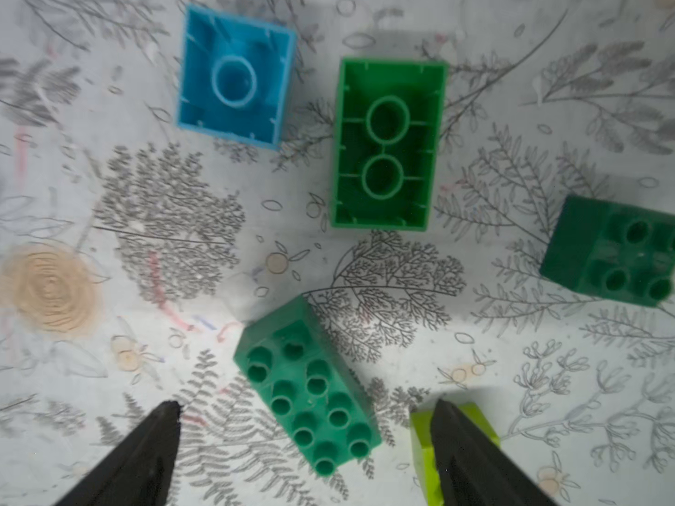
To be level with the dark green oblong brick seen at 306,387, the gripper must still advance 2.1 cm.
